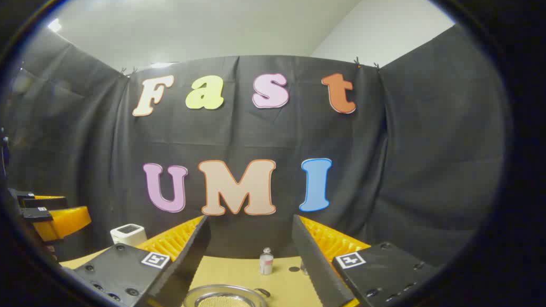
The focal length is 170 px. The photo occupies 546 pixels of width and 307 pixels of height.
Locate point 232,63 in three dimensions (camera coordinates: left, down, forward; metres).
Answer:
(0.216, -0.583, 0.819)

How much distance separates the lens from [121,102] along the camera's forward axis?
2.142ft

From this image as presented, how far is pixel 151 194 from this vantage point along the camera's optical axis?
2.265 feet

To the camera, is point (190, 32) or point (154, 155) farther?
point (190, 32)

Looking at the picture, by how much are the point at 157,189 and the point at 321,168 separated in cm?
85.2

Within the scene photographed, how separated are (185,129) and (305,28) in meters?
1.73

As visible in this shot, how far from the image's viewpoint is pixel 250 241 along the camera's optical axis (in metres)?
0.77

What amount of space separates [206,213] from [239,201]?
0.610ft

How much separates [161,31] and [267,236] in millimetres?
2187

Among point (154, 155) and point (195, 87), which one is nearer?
point (154, 155)

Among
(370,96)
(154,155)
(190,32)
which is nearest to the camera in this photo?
(154,155)

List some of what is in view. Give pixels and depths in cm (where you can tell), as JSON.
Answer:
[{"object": "pot", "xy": [224, 305]}, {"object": "small bottle", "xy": [265, 261], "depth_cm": 60.3}]

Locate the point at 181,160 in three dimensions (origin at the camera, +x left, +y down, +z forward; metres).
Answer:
(0.451, 0.043, 0.756)

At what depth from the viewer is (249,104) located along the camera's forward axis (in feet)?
2.65

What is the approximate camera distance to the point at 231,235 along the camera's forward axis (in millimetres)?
761

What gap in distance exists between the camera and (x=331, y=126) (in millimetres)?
839

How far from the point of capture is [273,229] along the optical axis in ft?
2.57

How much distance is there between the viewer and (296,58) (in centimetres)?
85.5
